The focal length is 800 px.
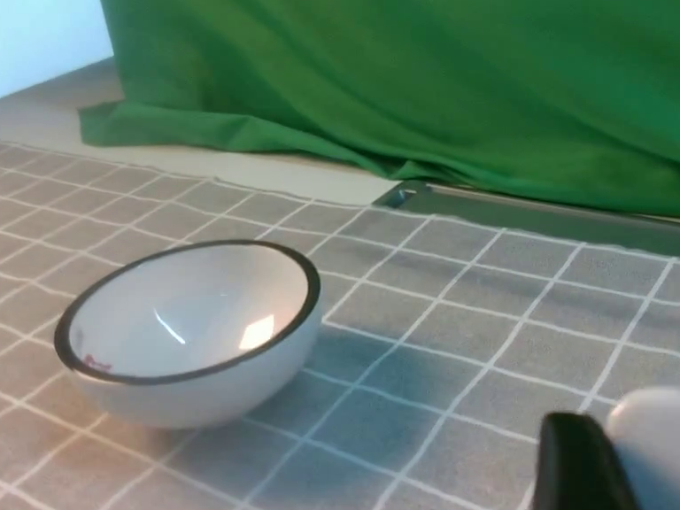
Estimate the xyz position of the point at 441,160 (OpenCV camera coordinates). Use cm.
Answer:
(6.9, -6.5, 54.6)

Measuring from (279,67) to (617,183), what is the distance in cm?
27.4

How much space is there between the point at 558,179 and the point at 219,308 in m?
0.236

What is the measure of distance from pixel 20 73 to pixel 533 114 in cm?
70.4

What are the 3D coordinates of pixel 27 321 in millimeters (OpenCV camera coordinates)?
(-173, 37, 458)

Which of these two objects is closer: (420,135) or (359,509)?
(359,509)

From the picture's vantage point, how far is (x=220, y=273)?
398 millimetres

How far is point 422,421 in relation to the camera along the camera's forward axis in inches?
13.11

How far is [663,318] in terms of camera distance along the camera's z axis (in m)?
0.366

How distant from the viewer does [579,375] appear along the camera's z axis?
1.121 feet

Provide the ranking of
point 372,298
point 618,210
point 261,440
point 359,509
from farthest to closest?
point 618,210 → point 372,298 → point 261,440 → point 359,509

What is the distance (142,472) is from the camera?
0.335 meters

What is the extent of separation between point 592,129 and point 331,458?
28.0 cm

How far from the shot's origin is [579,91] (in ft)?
1.578

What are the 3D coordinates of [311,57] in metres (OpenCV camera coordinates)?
(-0.021, -0.148, 0.603)

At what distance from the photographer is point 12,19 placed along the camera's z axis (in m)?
0.964

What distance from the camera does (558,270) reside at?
1.362 feet

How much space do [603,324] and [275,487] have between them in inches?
6.62

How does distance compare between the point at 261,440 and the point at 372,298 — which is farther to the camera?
the point at 372,298

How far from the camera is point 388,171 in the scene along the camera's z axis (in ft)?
1.846

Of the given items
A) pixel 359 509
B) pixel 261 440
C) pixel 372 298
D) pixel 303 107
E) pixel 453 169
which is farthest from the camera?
pixel 303 107

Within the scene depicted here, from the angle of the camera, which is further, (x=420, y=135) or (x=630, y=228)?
(x=420, y=135)

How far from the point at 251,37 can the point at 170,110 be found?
102 mm
